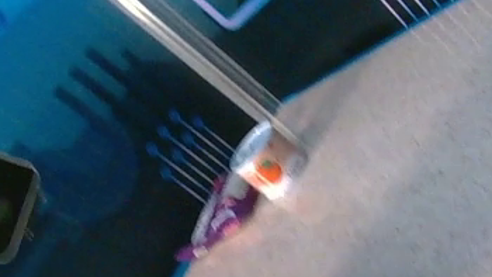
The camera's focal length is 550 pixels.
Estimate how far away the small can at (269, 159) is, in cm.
67.5
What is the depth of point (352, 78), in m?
0.739
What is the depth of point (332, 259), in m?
0.495
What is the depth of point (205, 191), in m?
0.916
